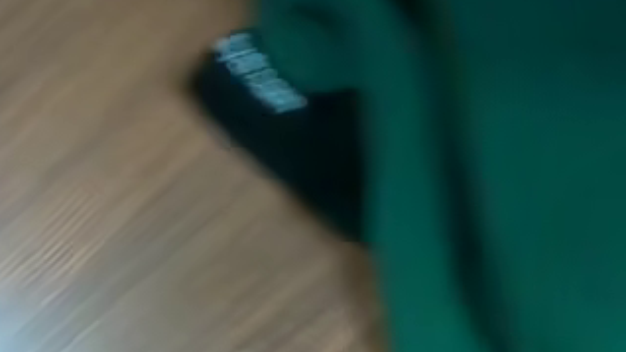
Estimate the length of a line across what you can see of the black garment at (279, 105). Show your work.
Physical size ≈ 10.1 cm
Endpoints: (213, 48), (362, 178)
Apparent size = √((362 - 213)² + (178 - 48)²) = 198 px
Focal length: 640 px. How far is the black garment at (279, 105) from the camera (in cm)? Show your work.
Distance = focal length · physical size / apparent size = 640 · 10.1 / 198 = 32.6 cm
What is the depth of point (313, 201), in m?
0.322
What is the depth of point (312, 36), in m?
0.305
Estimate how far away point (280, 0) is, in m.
0.313
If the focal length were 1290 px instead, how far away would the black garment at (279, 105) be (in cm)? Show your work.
Distance = focal length · physical size / apparent size = 1290 · 10.1 / 198 = 65.8 cm
